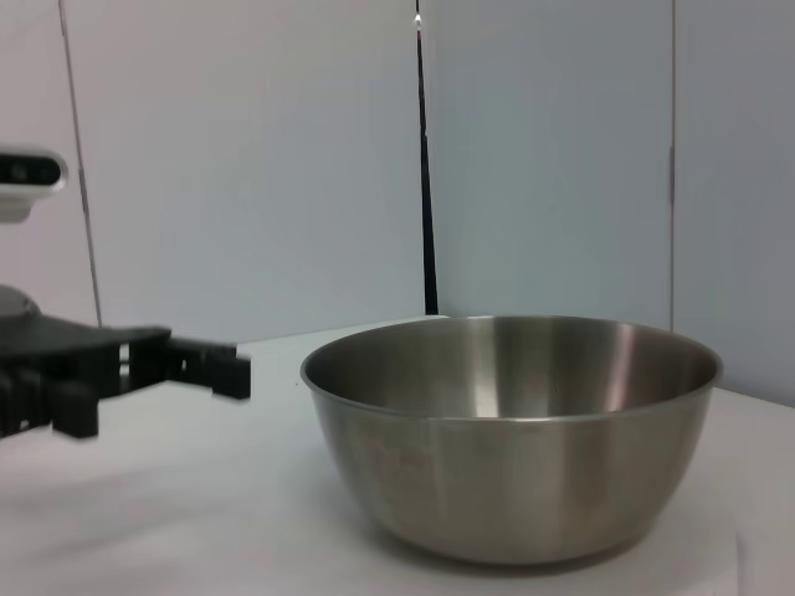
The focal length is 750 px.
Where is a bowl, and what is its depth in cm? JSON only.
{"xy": [512, 428], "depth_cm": 32.4}
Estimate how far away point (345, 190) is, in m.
0.94
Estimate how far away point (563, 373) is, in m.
0.48
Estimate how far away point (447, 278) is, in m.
1.01
